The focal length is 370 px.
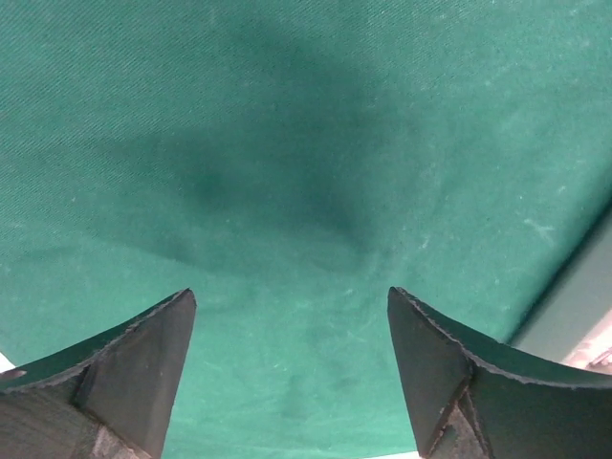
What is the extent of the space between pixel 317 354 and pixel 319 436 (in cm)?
10.8

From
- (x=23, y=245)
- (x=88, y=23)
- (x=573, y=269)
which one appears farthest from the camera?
(x=573, y=269)

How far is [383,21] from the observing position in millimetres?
106

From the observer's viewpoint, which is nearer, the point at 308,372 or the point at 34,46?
the point at 34,46

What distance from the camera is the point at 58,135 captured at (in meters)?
0.121

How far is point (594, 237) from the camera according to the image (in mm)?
164

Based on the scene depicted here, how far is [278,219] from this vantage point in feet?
0.485

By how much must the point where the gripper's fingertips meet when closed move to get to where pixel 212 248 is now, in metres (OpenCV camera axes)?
(-0.033, -0.018, 0.007)

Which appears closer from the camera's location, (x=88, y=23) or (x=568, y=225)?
(x=88, y=23)

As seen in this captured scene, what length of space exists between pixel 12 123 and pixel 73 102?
0.022 m

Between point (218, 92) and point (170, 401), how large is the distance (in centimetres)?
10.0

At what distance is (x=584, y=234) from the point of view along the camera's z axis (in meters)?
0.164

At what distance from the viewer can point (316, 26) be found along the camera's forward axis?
0.105 meters

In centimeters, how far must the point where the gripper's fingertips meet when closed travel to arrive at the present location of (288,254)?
1.9

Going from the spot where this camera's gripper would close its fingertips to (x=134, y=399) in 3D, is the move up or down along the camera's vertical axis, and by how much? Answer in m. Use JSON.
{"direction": "down", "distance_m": 0.018}

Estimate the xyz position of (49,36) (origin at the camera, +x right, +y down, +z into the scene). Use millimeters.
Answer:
(-74, -55, 103)

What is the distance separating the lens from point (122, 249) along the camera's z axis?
0.152 m

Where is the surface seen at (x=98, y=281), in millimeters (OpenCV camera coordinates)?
(-94, 22, 163)

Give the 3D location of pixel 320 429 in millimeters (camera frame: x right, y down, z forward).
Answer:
(6, 143, 269)

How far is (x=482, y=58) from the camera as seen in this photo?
11.4 cm

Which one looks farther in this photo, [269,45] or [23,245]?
[23,245]

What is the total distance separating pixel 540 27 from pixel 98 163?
0.148m

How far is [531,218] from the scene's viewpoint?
0.512 ft

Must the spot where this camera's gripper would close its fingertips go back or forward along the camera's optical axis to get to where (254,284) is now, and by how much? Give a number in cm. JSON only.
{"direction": "forward", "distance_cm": 2.2}

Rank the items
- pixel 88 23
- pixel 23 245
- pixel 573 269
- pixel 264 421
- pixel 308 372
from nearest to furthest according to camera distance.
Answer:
1. pixel 88 23
2. pixel 23 245
3. pixel 573 269
4. pixel 308 372
5. pixel 264 421

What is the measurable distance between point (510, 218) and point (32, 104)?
178mm

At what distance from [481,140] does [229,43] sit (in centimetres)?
9.0
